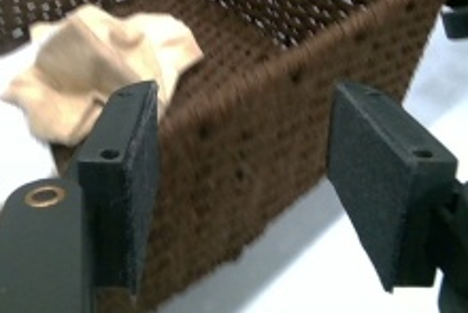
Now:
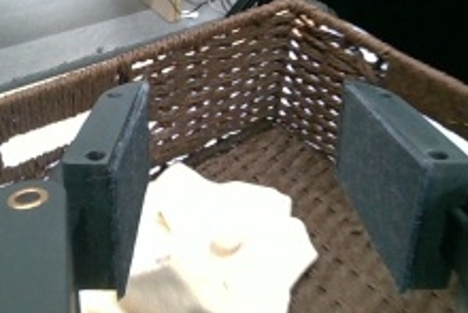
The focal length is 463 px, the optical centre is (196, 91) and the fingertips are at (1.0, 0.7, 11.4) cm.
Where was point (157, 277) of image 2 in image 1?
[63, 36]
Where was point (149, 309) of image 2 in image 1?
[61, 66]
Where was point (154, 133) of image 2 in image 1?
out of view
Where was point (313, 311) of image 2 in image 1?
[199, 90]
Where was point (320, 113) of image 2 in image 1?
out of view
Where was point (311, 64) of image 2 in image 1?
out of view
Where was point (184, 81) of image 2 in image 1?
out of view
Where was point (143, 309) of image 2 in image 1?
[56, 70]
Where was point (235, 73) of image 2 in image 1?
out of view
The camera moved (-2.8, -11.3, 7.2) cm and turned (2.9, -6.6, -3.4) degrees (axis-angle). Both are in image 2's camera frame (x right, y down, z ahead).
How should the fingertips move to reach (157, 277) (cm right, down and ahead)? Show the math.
Same point in image 1: (63, 36)
Lens distortion: small
With the camera's turn undone = (63, 36) rotated by (-2.9, 6.6, 3.4) degrees = (122, 55)
Parallax in y = 55 - 277 = -222 px
Pixels from centre = 55 - 91 = -36 px
Depth = (focal length * move down - pixels from centre * move ahead) / parallax = (463 * (-11.3) - (-36) * 7.2) / (-222) = (-5231.9 - (-259.2)) / (-222) = -4972.7 / (-222) = 22.4 cm
Right of the camera = (x - centre x) * depth / focal length = (157 - 196) * 22.4 / 463 = -1.9 cm
Down from the camera = (y - centre y) * depth / focal length = (277 - 91) * 22.4 / 463 = 9.0 cm
Offset = (right, down, depth) - fingertips = (-1.9, 9.0, 22.4) - (1.0, 0.7, 11.4) = (-2.9, 8.3, 11.0) cm
If I closed now, would that point be between the fingertips? no
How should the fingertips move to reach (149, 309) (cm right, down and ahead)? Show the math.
Same point in image 1: (61, 66)
Lens distortion: small
With the camera's turn undone = (61, 66) rotated by (-2.9, 6.6, 3.4) degrees = (118, 84)
Parallax in y = 84 - 309 = -225 px
Pixels from centre = 84 - 91 = -7 px
Depth = (focal length * move down - pixels from centre * move ahead) / parallax = (463 * (-11.3) - (-7) * 7.2) / (-225) = (-5231.9 - (-50.4)) / (-225) = -5181.5 / (-225) = 23.0 cm
Right of the camera = (x - centre x) * depth / focal length = (149 - 196) * 23.0 / 463 = -2.3 cm
Down from the camera = (y - centre y) * depth / focal length = (309 - 91) * 23.0 / 463 = 10.8 cm
Offset = (right, down, depth) - fingertips = (-2.3, 10.8, 23.0) - (1.0, 0.7, 11.4) = (-3.3, 10.1, 11.6) cm
If I closed now, would that point be between the fingertips? no
